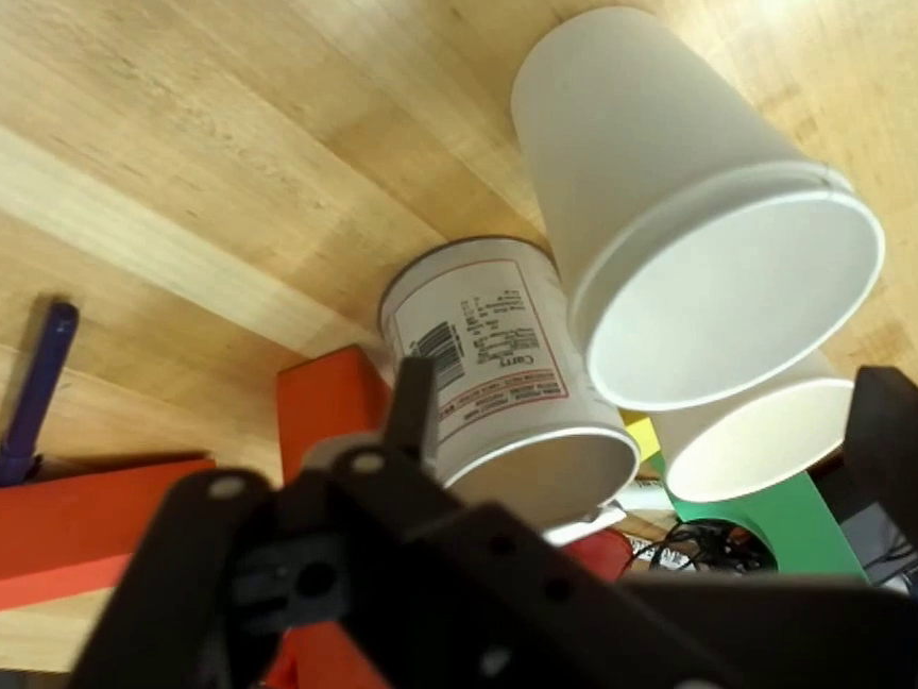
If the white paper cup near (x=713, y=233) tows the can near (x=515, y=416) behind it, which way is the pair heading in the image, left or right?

right

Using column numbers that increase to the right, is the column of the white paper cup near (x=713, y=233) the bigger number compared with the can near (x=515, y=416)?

yes

